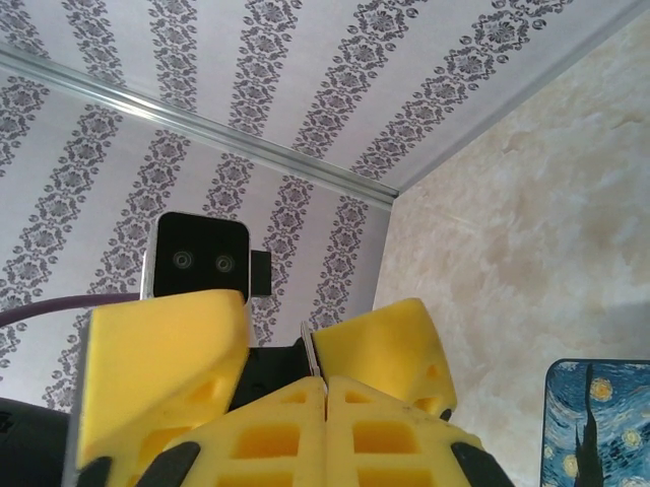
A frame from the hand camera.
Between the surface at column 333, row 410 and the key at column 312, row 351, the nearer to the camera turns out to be the surface at column 333, row 410.
